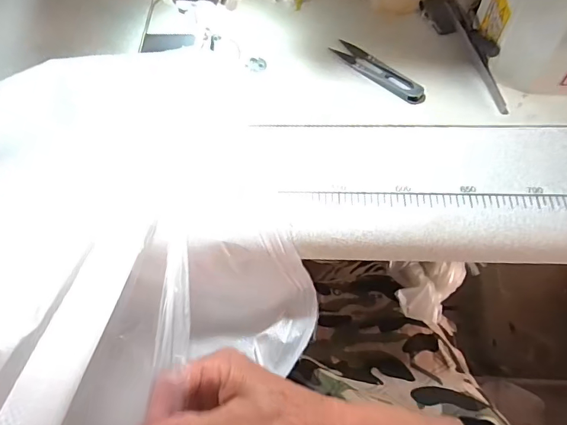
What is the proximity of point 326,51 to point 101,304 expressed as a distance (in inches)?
11.52

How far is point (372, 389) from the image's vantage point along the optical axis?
439mm

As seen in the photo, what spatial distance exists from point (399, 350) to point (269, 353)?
0.509 feet

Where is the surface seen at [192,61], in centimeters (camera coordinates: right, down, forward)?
(-8.1, -13.5, 39.5)

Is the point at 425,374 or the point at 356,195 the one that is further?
the point at 425,374

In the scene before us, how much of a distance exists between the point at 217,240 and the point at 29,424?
0.160 m

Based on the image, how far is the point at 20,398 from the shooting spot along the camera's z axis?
0.730 feet

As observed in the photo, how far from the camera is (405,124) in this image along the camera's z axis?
365mm

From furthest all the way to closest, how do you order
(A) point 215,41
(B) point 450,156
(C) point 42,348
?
(A) point 215,41, (B) point 450,156, (C) point 42,348

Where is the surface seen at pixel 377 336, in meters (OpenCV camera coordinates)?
(0.104, 0.137, 0.487)

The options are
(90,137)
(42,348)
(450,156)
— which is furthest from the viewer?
(450,156)

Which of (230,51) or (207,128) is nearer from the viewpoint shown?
(207,128)

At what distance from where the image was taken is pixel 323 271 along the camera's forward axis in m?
0.697

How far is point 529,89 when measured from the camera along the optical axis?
1.234 feet

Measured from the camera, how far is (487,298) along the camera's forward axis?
0.858 metres

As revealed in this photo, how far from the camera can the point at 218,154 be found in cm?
35.1

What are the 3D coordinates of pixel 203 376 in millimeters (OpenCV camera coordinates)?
(-48, 99, 266)

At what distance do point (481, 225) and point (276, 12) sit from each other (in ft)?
0.928

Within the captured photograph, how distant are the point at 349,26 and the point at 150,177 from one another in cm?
24.3

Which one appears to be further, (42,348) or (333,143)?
(333,143)

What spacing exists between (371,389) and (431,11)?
37.5 centimetres

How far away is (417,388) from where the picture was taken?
43.9cm

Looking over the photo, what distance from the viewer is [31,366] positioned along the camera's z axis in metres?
0.229
